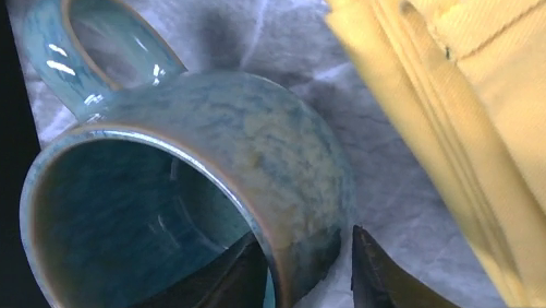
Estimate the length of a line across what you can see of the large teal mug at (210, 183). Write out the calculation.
Actual span ≈ 9.6 cm
Endpoints: (46, 147), (352, 215)
Span in pixels = sqrt((352 - 46)^2 + (215 - 147)^2) = 313 px
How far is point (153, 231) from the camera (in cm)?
17.9
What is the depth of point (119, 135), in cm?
11.1
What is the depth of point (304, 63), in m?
0.18
